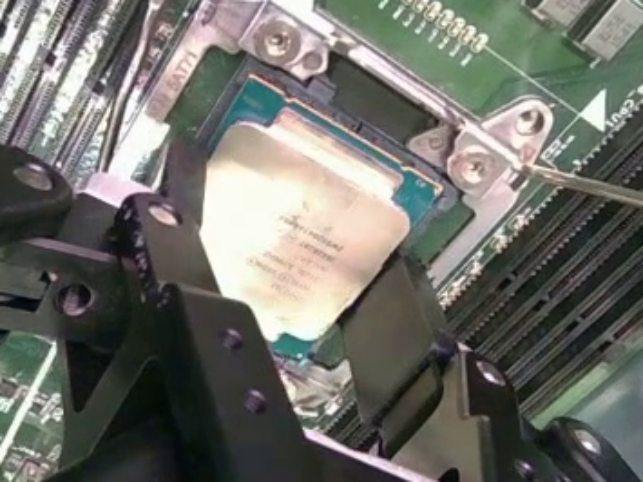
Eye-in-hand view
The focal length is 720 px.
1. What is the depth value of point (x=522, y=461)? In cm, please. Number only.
9.8
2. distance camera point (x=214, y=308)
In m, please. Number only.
0.088
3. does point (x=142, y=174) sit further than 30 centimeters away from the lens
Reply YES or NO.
NO
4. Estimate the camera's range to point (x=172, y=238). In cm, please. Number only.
10.7
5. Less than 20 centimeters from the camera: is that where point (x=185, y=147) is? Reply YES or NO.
YES
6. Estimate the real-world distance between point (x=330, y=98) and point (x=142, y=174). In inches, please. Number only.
1.7
